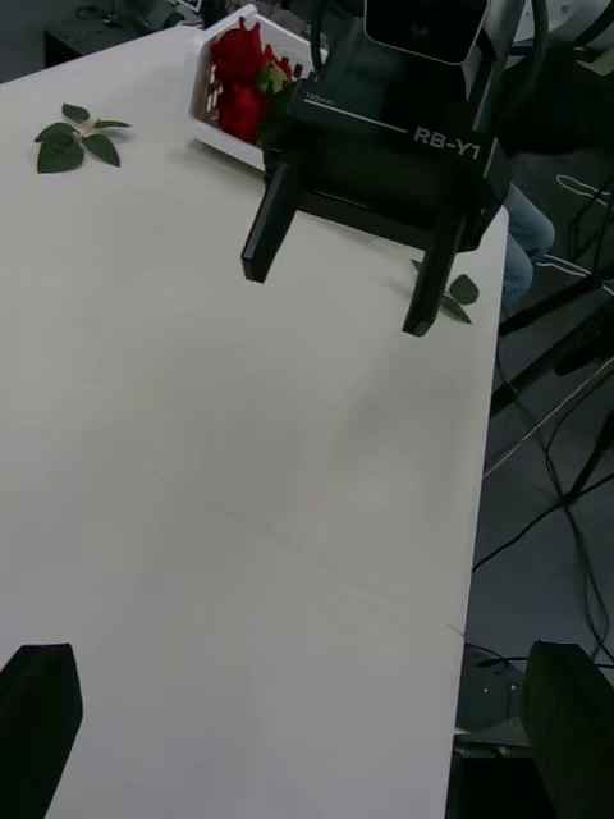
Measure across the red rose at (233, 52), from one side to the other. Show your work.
True span ≈ 7.0 cm
Opposite edges: (211, 56), (262, 48)
Span in the image = √((262 − 211)² + (56 − 48)²) = 52 px
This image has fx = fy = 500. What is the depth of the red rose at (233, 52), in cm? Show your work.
Distance = focal length × true span ÷ span in the image = 500 × 7.0 ÷ 52 = 67.3 cm
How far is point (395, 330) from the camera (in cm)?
62.6
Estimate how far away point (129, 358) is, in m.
0.457
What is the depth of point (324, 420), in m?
0.497
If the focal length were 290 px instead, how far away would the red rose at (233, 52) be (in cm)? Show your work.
Distance = focal length × true span ÷ span in the image = 290 × 7.0 ÷ 52 = 39.0 cm
